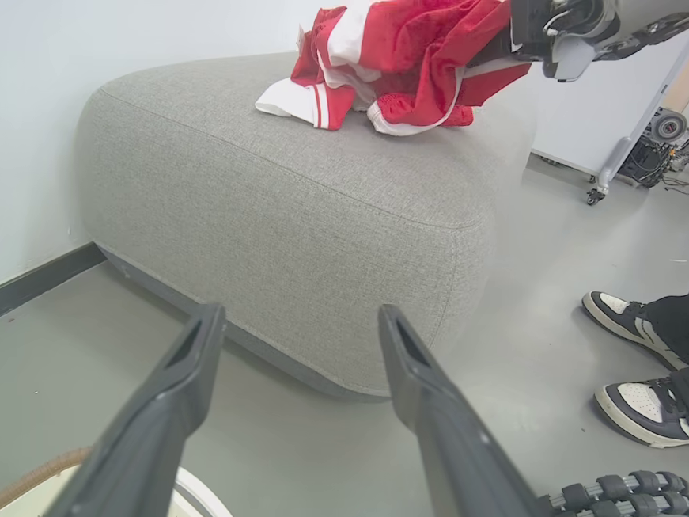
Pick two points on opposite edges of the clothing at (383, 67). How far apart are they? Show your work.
True span ≈ 25.6 cm
Opposite edges: (294, 67), (528, 67)
Apparent span = 528 − 294 = 234 px
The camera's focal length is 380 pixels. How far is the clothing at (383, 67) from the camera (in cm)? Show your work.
Depth = focal length × true span ÷ apparent span = 380 × 25.6 ÷ 234 = 41.6 cm
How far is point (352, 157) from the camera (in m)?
0.394
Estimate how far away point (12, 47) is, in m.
0.423
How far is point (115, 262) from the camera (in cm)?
57.5
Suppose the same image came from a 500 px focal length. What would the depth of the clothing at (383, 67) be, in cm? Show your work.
Depth = focal length × true span ÷ apparent span = 500 × 25.6 ÷ 234 = 54.7 cm
